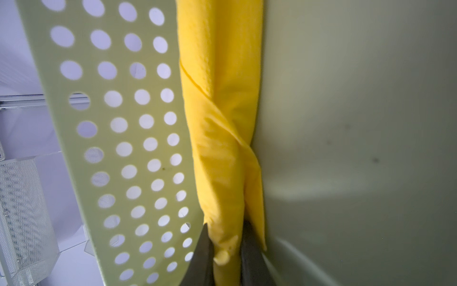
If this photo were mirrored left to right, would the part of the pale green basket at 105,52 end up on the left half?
No

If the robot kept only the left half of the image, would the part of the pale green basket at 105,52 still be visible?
Yes

